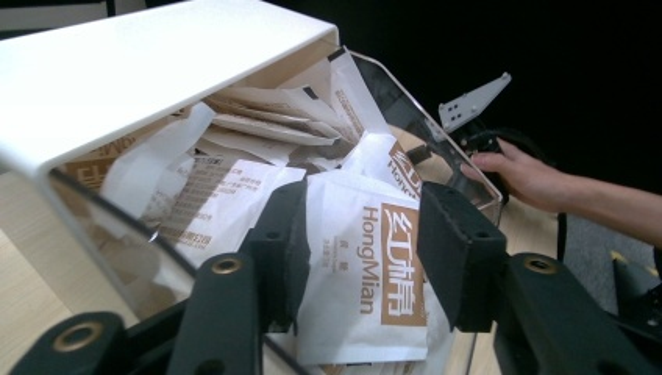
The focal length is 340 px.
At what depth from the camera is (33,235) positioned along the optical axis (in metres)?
0.10

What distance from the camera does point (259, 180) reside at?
0.389ft

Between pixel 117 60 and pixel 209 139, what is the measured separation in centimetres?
4.0

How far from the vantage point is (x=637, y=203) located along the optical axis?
0.36m

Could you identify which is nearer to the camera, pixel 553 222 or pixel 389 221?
pixel 389 221

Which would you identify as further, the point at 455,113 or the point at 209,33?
the point at 455,113

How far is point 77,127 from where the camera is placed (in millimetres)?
81

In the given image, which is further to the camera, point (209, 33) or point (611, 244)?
point (611, 244)

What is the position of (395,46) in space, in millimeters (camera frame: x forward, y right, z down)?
(610, 116, -256)

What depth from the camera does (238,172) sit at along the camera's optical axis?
0.12 meters

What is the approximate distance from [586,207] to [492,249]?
0.40 m

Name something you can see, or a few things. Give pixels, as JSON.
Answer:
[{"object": "HongMian packet", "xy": [367, 274]}]

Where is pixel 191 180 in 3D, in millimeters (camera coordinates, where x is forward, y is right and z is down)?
(119, -49, -3)

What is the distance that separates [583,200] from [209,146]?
0.41 meters

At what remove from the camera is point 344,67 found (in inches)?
6.48

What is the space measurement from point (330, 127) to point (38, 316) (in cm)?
30.4

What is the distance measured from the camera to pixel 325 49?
163mm

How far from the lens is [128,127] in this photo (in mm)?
85
